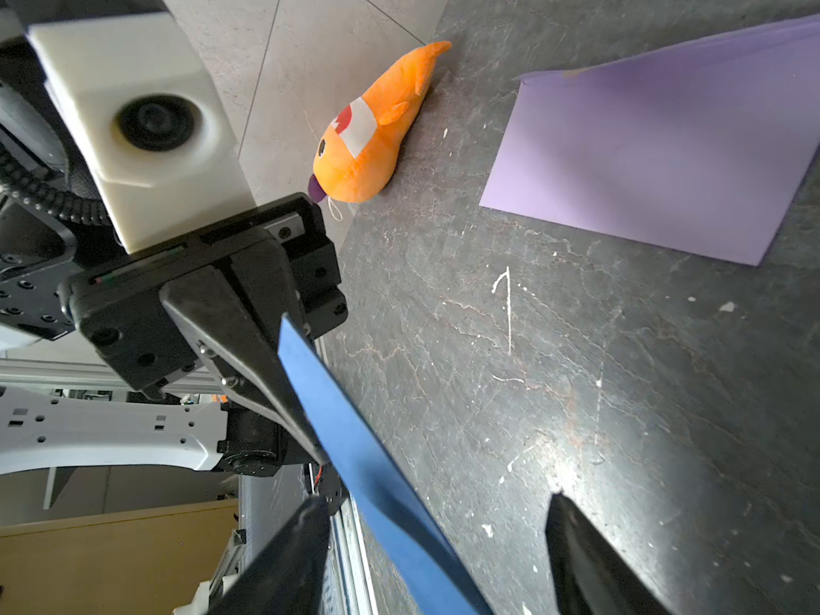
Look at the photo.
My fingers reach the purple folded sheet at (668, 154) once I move thirteen centimetres right, seven centimetres up and seventeen centimetres forward.
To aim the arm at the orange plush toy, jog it eight centimetres left and seven centimetres up.
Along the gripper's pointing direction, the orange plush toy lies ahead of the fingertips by forty-two centimetres.
